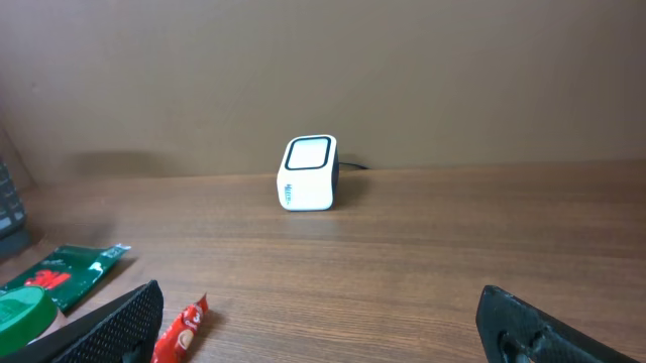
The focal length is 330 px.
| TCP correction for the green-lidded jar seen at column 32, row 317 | Left: 246 millimeters; down: 151 millimeters. |
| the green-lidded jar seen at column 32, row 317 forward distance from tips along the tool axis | 131 millimeters. |
